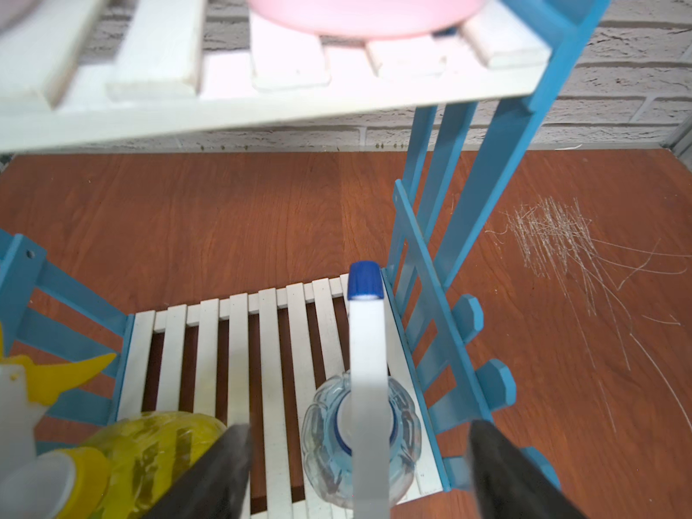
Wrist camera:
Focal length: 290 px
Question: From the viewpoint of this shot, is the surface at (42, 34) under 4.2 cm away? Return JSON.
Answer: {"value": false}

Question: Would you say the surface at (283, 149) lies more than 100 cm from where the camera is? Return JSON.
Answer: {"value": false}

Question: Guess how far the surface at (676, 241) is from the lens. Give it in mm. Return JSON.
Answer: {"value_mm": 393}

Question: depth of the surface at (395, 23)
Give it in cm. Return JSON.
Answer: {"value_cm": 7.9}

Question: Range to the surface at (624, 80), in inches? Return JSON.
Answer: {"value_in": 17.1}

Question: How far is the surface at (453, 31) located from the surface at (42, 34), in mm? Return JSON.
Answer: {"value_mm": 115}

